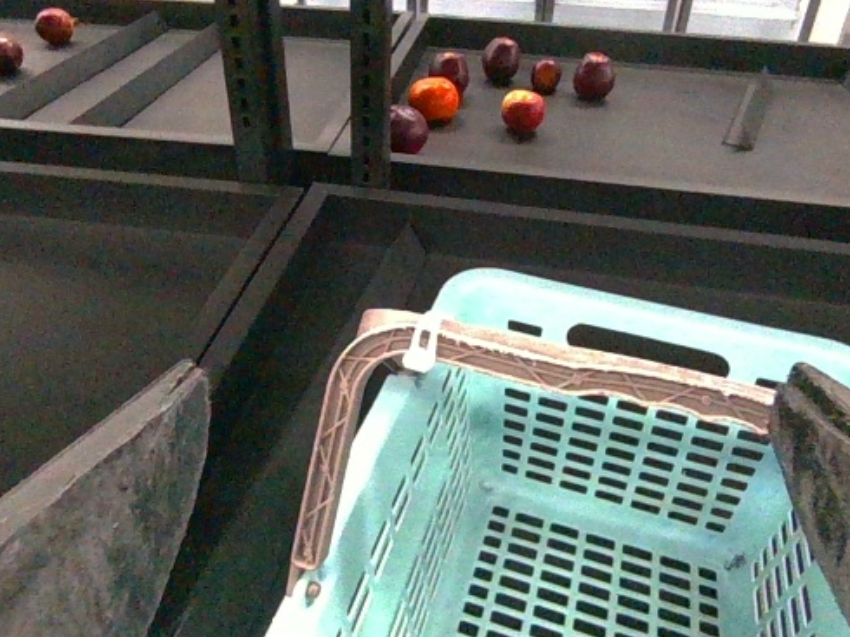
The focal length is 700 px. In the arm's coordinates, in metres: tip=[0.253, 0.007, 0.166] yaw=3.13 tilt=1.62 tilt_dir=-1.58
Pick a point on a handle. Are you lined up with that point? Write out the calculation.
Handle: pixel (564, 363)
Where the gripper would land, going straight down: below the image
Gap right in the image ≈ 0.047 m
Gap up in the image ≈ 0.128 m
Image right, in the arm's axes = (cos(yaw), sin(yaw)) = (cos(3.13), sin(3.13)) = (-1.000, 0.012)
Image up, in the arm's axes = (-sin(yaw), cos(yaw)) = (-0.012, -1.000)
Move = gap right × image right + gap up × image up = 0.047 × (-1.000, 0.012) + 0.128 × (-0.012, -1.000) = (-0.049, -0.127) m
Goal = tip + move = (0.253, 0.007) + (-0.049, -0.127) = (0.204, -0.120) m
Length of the move = √((-0.049)² + (-0.127)²) = 0.136 m
Lined up (within 0.02 m)? 0.136 ≥ 0.02, so no
